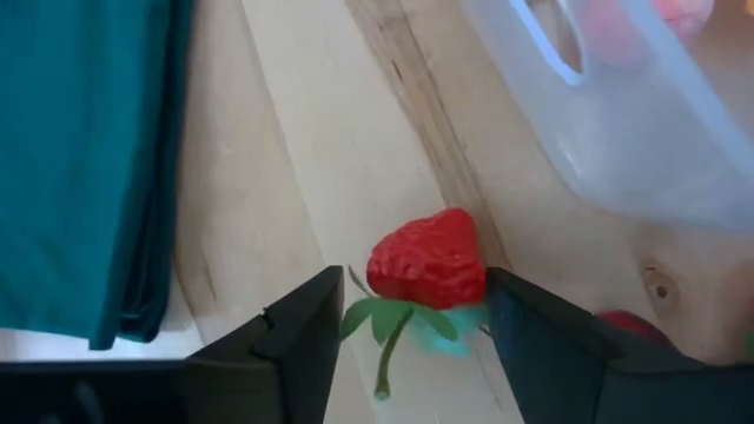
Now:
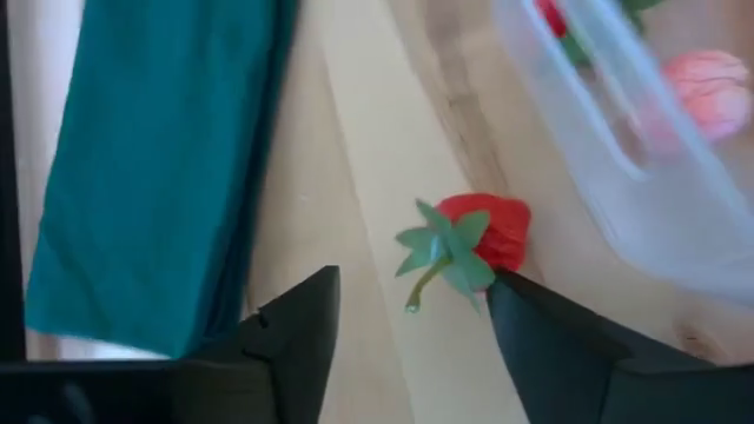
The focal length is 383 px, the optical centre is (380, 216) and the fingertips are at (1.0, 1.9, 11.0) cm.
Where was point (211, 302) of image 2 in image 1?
[127, 272]
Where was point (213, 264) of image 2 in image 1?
[126, 229]
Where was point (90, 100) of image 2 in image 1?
out of view
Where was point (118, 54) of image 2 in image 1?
out of view
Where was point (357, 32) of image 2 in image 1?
out of view
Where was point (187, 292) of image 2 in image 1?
[101, 265]
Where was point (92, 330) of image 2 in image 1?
[9, 320]
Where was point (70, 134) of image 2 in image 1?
out of view
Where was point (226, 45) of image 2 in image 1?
out of view
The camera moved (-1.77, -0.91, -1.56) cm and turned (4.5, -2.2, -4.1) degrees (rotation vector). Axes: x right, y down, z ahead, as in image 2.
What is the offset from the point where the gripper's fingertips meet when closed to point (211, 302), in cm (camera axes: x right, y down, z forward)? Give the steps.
Same point in image 1: (127, 272)
Lens distortion: small
Without the rotation = (127, 272) rotated by (-4.5, 2.2, 4.1) degrees = (140, 284)
Disparity in x = 140 - 211 = -71 px
Pixels from centre = 140 - 380 = -240 px
Depth = (focal length * move right - pixels from centre * move ahead) / disparity = (383 * (-1.77) - (-240) * (-1.56)) / (-71) = (-677.91 - 374.4) / (-71) = -1052.31 / (-71) = 14.8 cm
Right of the camera = (x - centre x) * depth / focal length = (211 - 380) * 14.8 / 383 = -6.5 cm
Down from the camera = (y - centre y) * depth / focal length = (302 - 216) * 14.8 / 383 = 3.3 cm
From the fingertips = (right, down, depth) - fingertips = (-6.5, 3.3, 14.8) - (1.0, 1.9, 11.0) = (-7.5, 1.4, 3.8) cm
If I closed now, would that point be between the fingertips? no
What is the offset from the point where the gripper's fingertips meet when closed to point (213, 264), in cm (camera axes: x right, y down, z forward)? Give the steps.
Same point in image 1: (126, 229)
Lens distortion: small
Without the rotation = (126, 229) rotated by (-4.5, 2.2, 4.1) degrees = (144, 241)
Disparity in x = 144 - 213 = -69 px
Pixels from centre = 144 - 380 = -236 px
Depth = (focal length * move right - pixels from centre * move ahead) / disparity = (383 * (-1.77) - (-236) * (-1.56)) / (-69) = (-677.91 - 368.16) / (-69) = -1046.07 / (-69) = 15.2 cm
Right of the camera = (x - centre x) * depth / focal length = (213 - 380) * 15.2 / 383 = -6.6 cm
Down from the camera = (y - centre y) * depth / focal length = (264 - 216) * 15.2 / 383 = 1.9 cm
From the fingertips = (right, down, depth) - fingertips = (-6.6, 1.9, 15.2) - (1.0, 1.9, 11.0) = (-7.6, 0.0, 4.2) cm
If I closed now, would that point be between the fingertips? no
